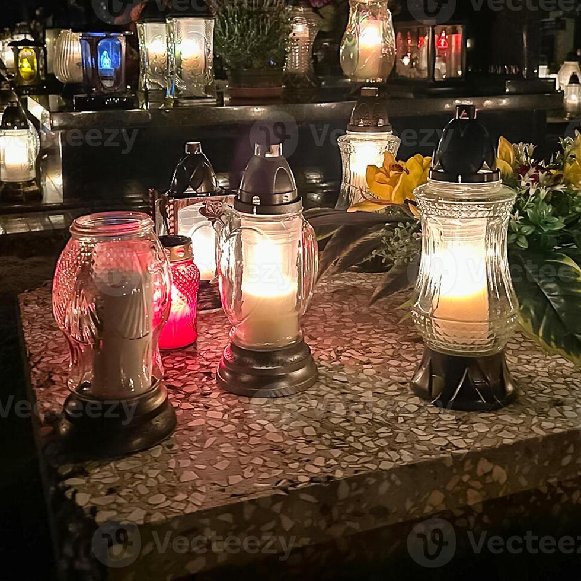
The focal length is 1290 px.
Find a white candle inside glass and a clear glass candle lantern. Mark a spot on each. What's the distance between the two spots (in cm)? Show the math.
White candle inside glass: pixel (269, 288), depth ≈ 106.8 cm
Clear glass candle lantern: pixel (464, 273), depth ≈ 103.8 cm
Offset in the image plane ≈ 16.1 cm
Depth offset = 106.8 - 103.8 = 3.0 cm
Total distance = √(offset in the image plane² + depth offset²) = √(16.1² + 3.0²) = 16.4 cm
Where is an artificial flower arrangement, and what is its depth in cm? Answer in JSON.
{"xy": [555, 230], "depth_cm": 116.3}
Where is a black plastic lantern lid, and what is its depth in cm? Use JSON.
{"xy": [465, 150], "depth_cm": 100.9}
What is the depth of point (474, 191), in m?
1.011
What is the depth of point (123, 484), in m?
0.931
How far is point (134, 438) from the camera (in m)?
0.974
